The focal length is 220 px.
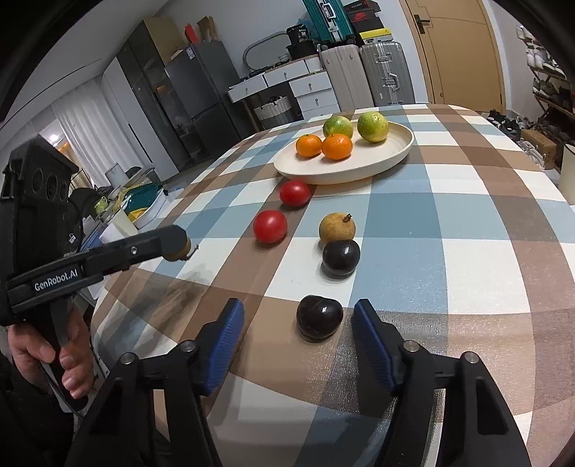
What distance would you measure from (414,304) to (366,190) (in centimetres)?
14.7

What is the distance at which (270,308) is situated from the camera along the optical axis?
168 millimetres

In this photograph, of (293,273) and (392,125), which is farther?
(392,125)

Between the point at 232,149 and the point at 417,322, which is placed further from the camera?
the point at 232,149

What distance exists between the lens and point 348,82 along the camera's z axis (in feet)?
5.080

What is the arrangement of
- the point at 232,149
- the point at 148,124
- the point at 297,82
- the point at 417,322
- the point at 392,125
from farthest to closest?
the point at 148,124, the point at 297,82, the point at 232,149, the point at 392,125, the point at 417,322

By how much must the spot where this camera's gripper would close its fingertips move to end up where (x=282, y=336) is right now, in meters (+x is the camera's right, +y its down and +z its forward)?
(-0.012, 0.025, 0.018)

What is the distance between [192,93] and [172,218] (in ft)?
8.275

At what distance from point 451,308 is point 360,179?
0.560ft

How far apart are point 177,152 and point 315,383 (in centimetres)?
359.5

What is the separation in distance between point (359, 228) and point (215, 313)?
15.1cm

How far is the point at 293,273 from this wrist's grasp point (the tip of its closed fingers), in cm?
5.9

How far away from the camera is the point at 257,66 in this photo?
6.169 feet

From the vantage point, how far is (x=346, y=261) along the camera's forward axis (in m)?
0.155

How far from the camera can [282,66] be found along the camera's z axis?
155.6 cm

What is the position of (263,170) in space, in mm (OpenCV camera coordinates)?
(-63, -144, 385)

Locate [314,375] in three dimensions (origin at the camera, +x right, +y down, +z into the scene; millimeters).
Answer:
(10, 78, 120)

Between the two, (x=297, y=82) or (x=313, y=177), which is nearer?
(x=313, y=177)

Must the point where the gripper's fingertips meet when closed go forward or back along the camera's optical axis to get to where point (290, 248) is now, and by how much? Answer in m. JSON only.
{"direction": "forward", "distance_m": 0.080}

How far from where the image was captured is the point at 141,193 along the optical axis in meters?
0.809

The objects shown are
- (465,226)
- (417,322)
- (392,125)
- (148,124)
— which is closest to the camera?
(417,322)

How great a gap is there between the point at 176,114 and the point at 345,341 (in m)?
3.308

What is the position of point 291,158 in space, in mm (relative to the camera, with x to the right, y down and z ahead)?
(-10, -146, 340)

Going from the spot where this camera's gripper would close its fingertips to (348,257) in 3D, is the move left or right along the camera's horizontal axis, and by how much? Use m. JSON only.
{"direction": "right", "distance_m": 0.035}

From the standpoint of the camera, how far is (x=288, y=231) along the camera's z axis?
9.02 inches

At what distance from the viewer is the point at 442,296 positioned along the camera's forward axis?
124 mm

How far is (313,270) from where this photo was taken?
0.593ft
